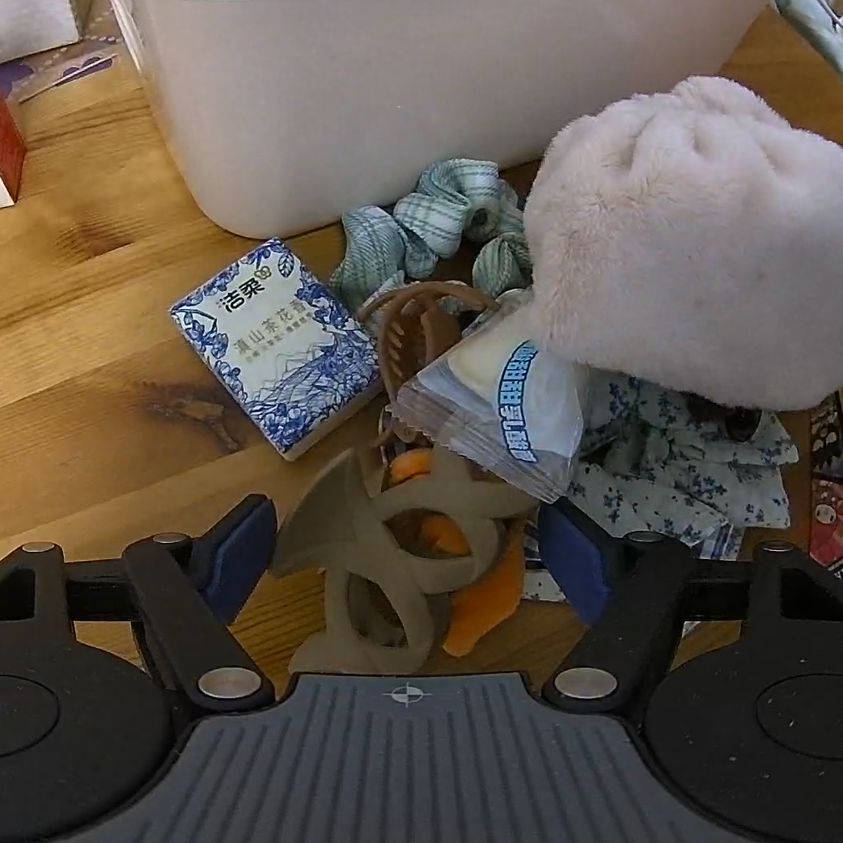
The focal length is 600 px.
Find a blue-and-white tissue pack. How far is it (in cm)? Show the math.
Position in the image: (268, 328)
Edge pixels: (226, 388), (337, 299)
Size in the image = √((337 − 226)² + (388 − 299)²) = 142 px
Physical size ≈ 4.8 cm
Depth = focal length × physical size / size in the image = 600 × 4.8 / 142 = 20.3 cm
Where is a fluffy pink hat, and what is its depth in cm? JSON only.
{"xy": [713, 251], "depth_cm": 10.8}
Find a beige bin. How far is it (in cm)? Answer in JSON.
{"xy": [304, 105], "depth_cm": 16.0}
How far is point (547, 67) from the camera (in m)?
0.189
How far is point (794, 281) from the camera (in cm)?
11.0
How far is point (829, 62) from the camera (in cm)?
40.2
